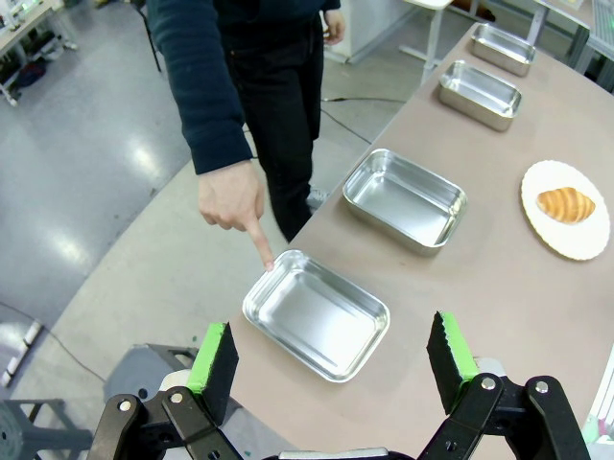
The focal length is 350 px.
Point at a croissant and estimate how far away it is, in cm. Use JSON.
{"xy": [566, 205], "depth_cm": 51.8}
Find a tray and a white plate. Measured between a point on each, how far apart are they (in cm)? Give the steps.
Tray: pixel (317, 313), depth ≈ 51.2 cm
White plate: pixel (582, 240), depth ≈ 51.1 cm
Gap in the image plane ≈ 51.5 cm
Depth gap = 51.2 - 51.1 = 0.1 cm
Distance = √(gap in the image plane² + depth gap²) = √(51.5² + 0.1²) = 51.5 cm
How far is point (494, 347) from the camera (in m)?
0.462
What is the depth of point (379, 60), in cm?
211.4
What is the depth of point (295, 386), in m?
0.466
